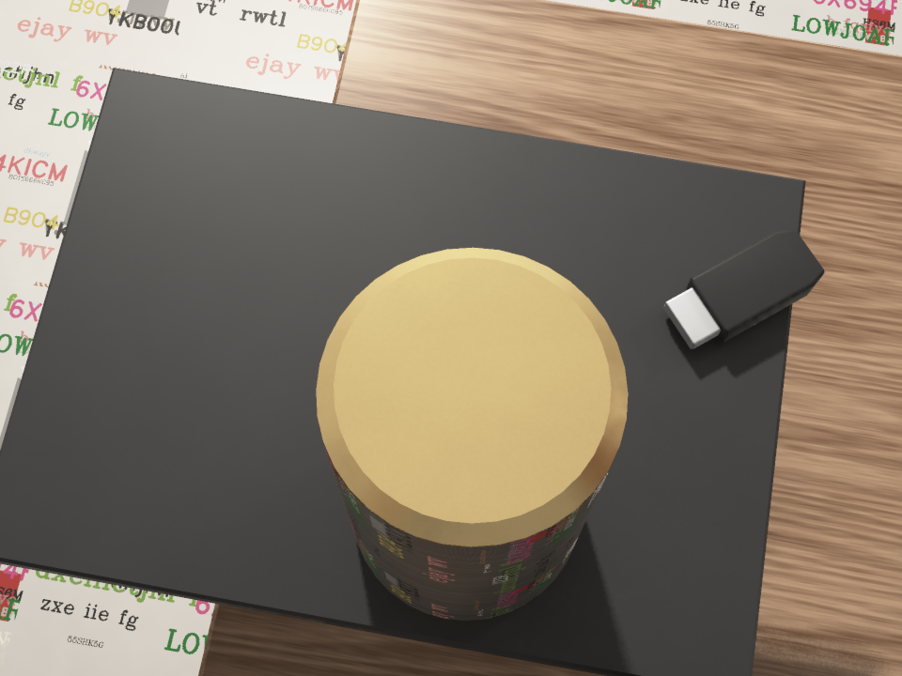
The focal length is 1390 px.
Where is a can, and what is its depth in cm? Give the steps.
Location: (470, 426)
Opposite edges: (320, 363), (598, 491)
Apparent size = sqrt((598 - 320)^2 + (491 - 363)^2) = 306 px
Real size ≈ 6.4 cm
Depth = focal length * real size / apparent size = 1390 * 6.4 / 306 = 29.1 cm
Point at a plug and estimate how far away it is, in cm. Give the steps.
Location: (745, 288)
Opposite edges: (676, 327), (811, 251)
Apparent size = sqrt((811 - 676)^2 + (327 - 251)^2) = 155 px
Real size ≈ 4.8 cm
Depth = focal length * real size / apparent size = 1390 * 4.8 / 155 = 43.0 cm
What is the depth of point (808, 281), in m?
0.419
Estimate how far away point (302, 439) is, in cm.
41.3
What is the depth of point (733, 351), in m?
0.422
